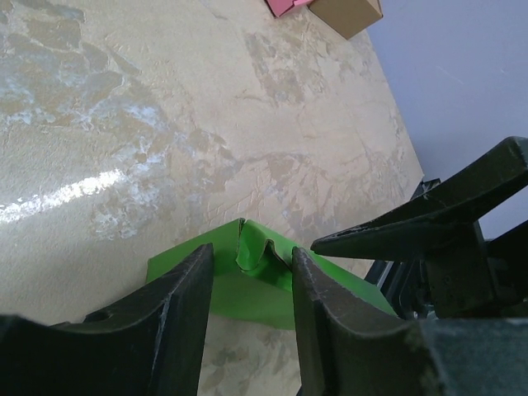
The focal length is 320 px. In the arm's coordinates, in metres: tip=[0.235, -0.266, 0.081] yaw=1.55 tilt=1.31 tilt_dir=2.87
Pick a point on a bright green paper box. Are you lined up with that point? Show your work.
Bright green paper box: pixel (252, 286)
Going straight down, the gripper lands at: (251, 253)
Gap right in the image: about 0.008 m
Gap up in the image: about -0.013 m
Image right, in the arm's axes = (cos(yaw), sin(yaw)) = (cos(1.55), sin(1.55)) = (0.021, 1.000)
Image up, in the arm's axes = (-sin(yaw), cos(yaw)) = (-1.000, 0.021)
Move = gap right * image right + gap up * image up = 0.008 * (0.021, 1.000) + (-0.013) * (-1.000, 0.021) = (0.013, 0.008) m
New position = tip + move = (0.235, -0.266) + (0.013, 0.008) = (0.248, -0.258) m
Distance to move = sqrt(0.013^2 + 0.008^2) = 0.015 m
Lined up (within 0.02 m)? 0.015 < 0.02, so yes
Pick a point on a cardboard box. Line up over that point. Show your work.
Cardboard box: pixel (347, 16)
Going straight down, the gripper lands at: (251, 253)
Gap right in the image: about 0.218 m
Gap up in the image: about 0.386 m
Image right, in the arm's axes = (cos(yaw), sin(yaw)) = (cos(1.55), sin(1.55)) = (0.021, 1.000)
Image up, in the arm's axes = (-sin(yaw), cos(yaw)) = (-1.000, 0.021)
Move = gap right * image right + gap up * image up = 0.218 * (0.021, 1.000) + 0.386 * (-1.000, 0.021) = (-0.381, 0.226) m
New position = tip + move = (0.235, -0.266) + (-0.381, 0.226) = (-0.146, -0.040) m
Distance to move = sqrt((-0.381)^2 + 0.226^2) = 0.443 m
Lined up before moving (within 0.02 m)? 0.443 >= 0.02, so no
